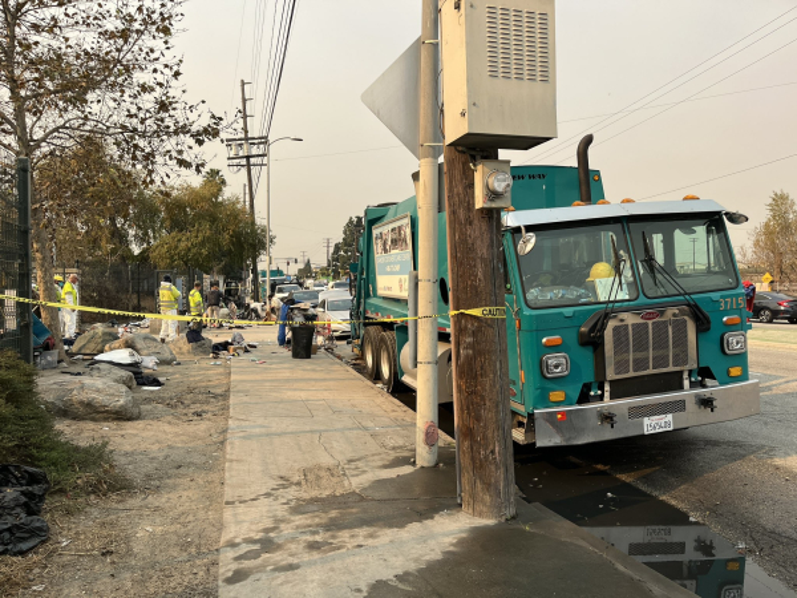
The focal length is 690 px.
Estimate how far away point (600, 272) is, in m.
6.211
